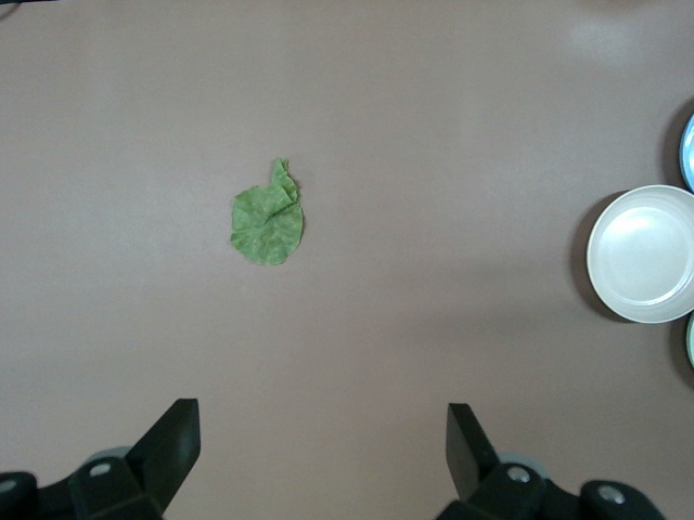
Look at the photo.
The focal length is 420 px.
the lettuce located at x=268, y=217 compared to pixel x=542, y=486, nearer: pixel x=542, y=486
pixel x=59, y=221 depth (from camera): 598 millimetres
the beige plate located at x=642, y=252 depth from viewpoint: 607 millimetres
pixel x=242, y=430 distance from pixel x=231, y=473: 70 millimetres
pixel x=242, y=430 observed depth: 625 millimetres
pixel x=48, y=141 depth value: 590 millimetres
